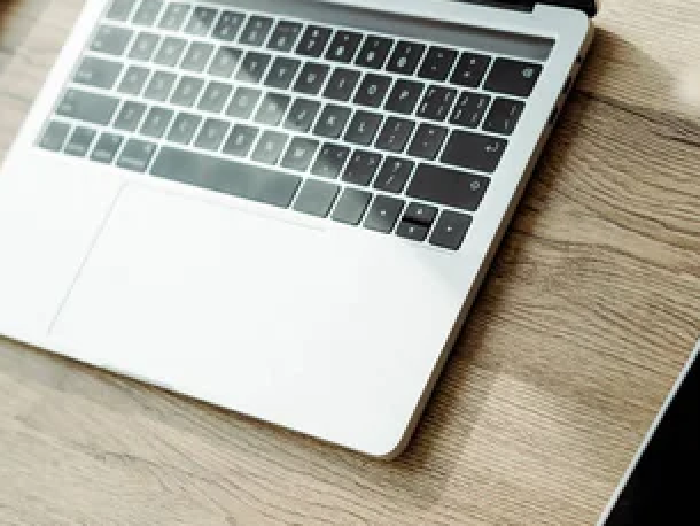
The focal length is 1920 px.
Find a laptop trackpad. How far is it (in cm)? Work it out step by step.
Location: (198, 297)
Endpoints: (70, 292), (329, 302)
Size in the image = sqrt((329 - 70)^2 + (302 - 292)^2) = 259 px
Real size ≈ 14.2 cm
Distance from the camera = focal length * real size / size in the image = 1920 * 14.2 / 259 = 105.3 cm
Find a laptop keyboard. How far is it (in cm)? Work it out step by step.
Location: (294, 113)
Endpoints: (70, 81), (506, 145)
Size in the image = sqrt((506 - 70)^2 + (145 - 81)^2) = 441 px
Real size ≈ 24.4 cm
Distance from the camera = focal length * real size / size in the image = 1920 * 24.4 / 441 = 106.2 cm
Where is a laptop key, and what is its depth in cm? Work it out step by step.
Location: (226, 178)
Endpoints: (152, 164), (294, 191)
Size in the image = sqrt((294 - 152)^2 + (191 - 164)^2) = 145 px
Real size ≈ 8.1 cm
Distance from the camera = focal length * real size / size in the image = 1920 * 8.1 / 145 = 107.3 cm
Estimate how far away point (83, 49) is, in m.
1.15
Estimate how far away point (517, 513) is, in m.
0.96
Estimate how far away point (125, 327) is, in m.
1.06
